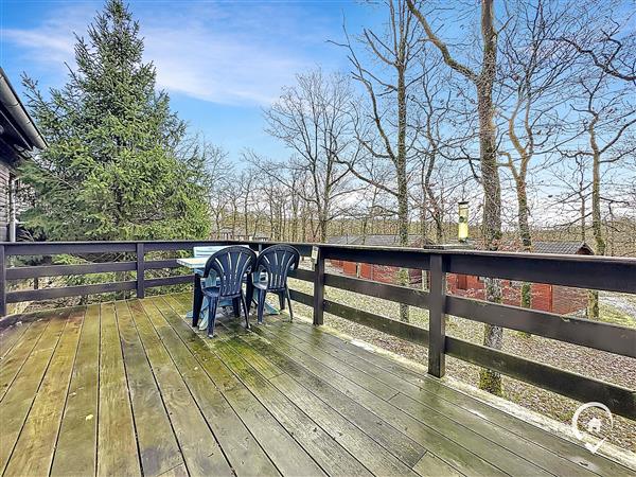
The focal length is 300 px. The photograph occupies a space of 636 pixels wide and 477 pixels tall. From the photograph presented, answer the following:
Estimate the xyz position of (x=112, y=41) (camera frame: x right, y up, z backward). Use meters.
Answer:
(-4.81, 4.61, -6.96)

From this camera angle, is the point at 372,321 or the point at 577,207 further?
the point at 577,207

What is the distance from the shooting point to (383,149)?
27.1 ft

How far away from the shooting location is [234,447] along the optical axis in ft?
4.36

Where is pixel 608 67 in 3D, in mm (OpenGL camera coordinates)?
(4011, 2360, -4090)

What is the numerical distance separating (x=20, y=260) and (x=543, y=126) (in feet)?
33.2

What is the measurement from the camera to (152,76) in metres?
7.34

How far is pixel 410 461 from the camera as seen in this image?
1.25 m

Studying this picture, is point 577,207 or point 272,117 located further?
point 272,117

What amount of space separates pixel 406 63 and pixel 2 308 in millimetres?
8444

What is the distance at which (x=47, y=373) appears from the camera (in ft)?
6.68

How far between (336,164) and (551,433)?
9789 mm

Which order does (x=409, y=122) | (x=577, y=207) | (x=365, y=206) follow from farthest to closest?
1. (x=365, y=206)
2. (x=409, y=122)
3. (x=577, y=207)

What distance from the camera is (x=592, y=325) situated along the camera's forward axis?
4.55 ft

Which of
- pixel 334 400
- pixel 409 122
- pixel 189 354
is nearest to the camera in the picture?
pixel 334 400

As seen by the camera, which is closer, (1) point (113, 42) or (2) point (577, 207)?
(2) point (577, 207)

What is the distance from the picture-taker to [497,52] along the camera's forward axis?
467 centimetres

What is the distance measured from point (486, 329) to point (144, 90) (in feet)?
29.5

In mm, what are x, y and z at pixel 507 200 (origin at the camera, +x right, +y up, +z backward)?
(3171, 631, -4973)

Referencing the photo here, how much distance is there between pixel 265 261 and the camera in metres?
3.01

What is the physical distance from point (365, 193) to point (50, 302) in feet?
27.8

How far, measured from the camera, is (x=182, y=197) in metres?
7.23

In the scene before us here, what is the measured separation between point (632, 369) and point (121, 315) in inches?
371
